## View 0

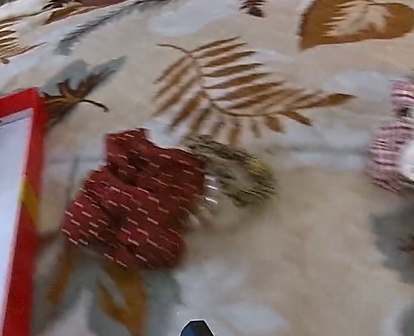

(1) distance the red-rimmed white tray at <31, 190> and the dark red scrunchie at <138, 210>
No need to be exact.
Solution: Approximately 4 in.
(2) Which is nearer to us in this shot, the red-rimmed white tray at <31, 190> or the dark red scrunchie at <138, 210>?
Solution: The dark red scrunchie.
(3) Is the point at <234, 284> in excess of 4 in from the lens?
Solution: Yes.
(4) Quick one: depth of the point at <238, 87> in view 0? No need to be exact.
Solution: Approximately 13 in.
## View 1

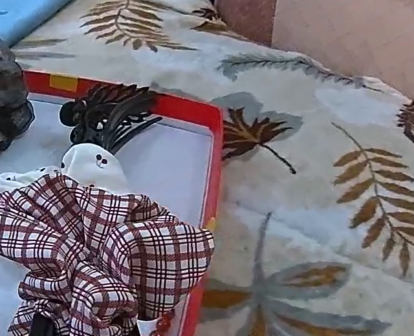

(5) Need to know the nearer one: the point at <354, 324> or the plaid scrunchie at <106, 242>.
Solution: The plaid scrunchie at <106, 242>.
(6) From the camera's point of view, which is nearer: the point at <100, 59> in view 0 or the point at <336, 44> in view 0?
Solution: The point at <336, 44> in view 0.
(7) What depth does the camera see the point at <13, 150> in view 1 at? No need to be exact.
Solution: Approximately 11 in.
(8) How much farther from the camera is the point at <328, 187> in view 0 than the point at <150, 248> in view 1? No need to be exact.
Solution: 5 in.
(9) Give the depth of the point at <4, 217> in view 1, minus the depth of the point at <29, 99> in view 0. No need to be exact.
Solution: -9 in.
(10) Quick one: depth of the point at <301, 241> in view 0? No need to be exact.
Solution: Approximately 9 in.
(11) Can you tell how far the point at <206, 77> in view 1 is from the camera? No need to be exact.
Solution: Approximately 16 in.
